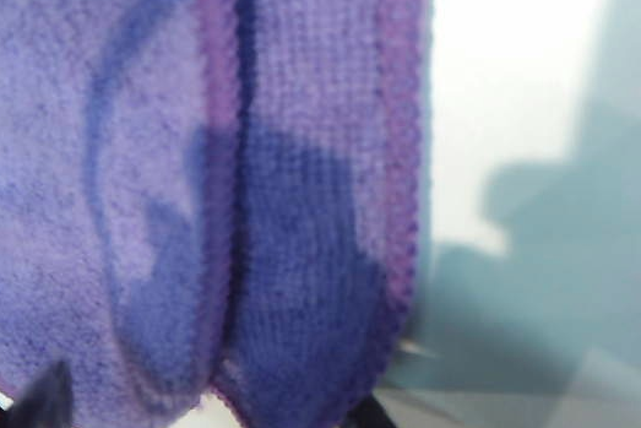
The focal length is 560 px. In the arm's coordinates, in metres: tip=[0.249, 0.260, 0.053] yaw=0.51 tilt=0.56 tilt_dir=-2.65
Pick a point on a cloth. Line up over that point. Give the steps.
Cloth: pixel (226, 160)
Going straight down, the gripper lands at: (224, 336)
Offset right in the picture ~ -0.001 m
Offset up in the picture ~ 0.036 m
Picture right, in the arm's axes = (cos(yaw), sin(yaw)) = (cos(0.51), sin(0.51)) = (0.873, 0.488)
Picture up, in the arm's axes = (-sin(yaw), cos(yaw)) = (-0.488, 0.873)
Move = offset right * picture right + offset up * picture up = -0.001 * (0.873, 0.488) + 0.036 * (-0.488, 0.873) = (-0.018, 0.031) m
Target = tip + move = (0.249, 0.260) + (-0.018, 0.031) = (0.231, 0.291) m
Distance to move = sqrt((-0.018)**2 + 0.031**2) = 0.036 m
Lined up already (within 0.02 m)? 0.036 >= 0.02, so no
